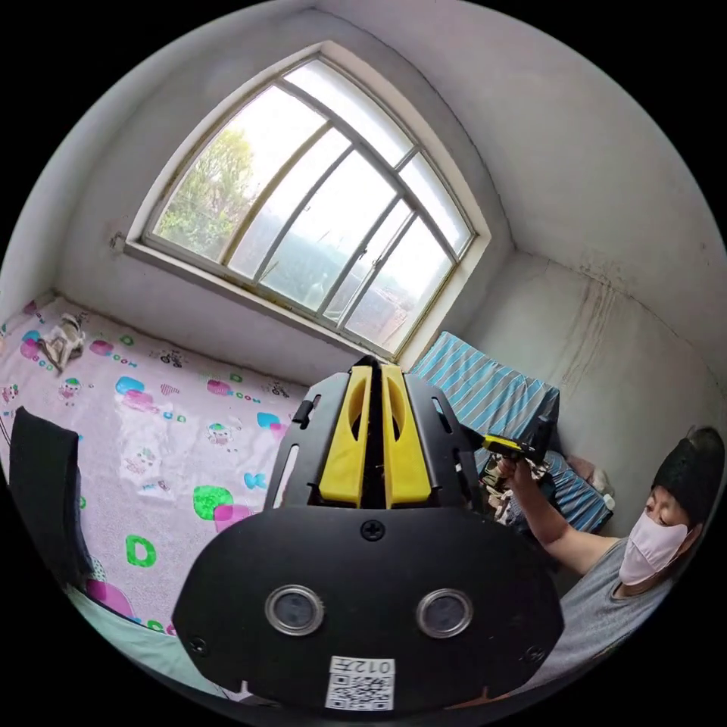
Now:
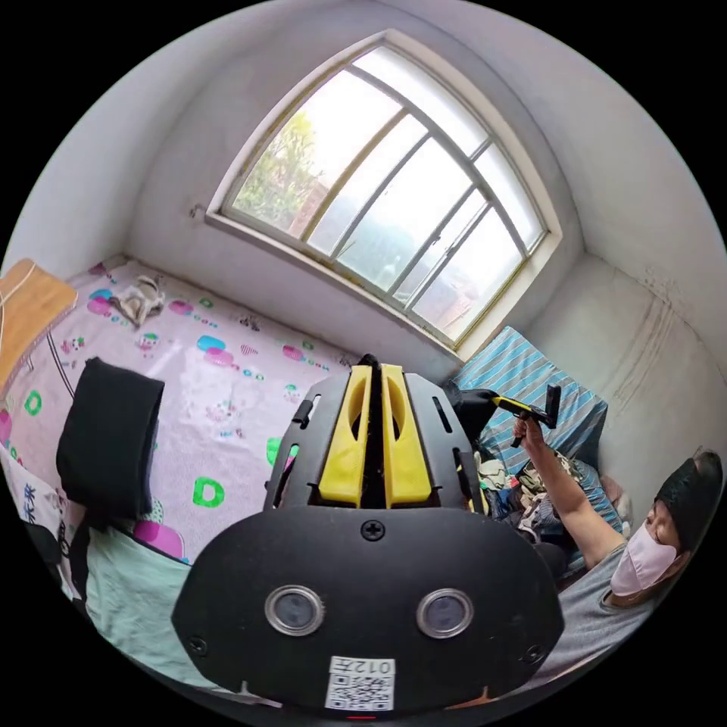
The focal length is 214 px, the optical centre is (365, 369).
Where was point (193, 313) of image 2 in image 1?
[113, 353]
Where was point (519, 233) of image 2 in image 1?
[448, 239]
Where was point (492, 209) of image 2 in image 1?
[418, 218]
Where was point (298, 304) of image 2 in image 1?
[222, 333]
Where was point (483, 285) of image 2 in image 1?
[417, 294]
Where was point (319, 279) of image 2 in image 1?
[241, 305]
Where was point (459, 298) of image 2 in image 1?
[395, 311]
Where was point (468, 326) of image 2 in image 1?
[405, 336]
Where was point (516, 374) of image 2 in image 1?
[459, 377]
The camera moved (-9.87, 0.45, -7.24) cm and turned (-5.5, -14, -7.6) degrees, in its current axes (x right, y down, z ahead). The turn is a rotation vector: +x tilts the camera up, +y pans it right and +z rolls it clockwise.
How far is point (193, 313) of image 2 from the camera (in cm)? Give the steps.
In image 1: (113, 353)
Lens distortion: too large to triangulate
Depth by eye ~ 90.7 cm
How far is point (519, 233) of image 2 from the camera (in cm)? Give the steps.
In image 1: (448, 239)
Lens distortion: too large to triangulate
Depth by eye ~ 170.2 cm
